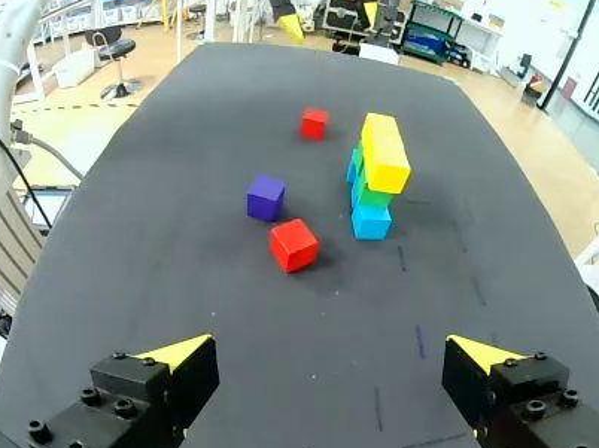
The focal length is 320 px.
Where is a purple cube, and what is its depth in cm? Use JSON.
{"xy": [264, 197], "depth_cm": 28.8}
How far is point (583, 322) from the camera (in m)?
0.30
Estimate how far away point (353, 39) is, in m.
3.41
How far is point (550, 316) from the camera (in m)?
0.30
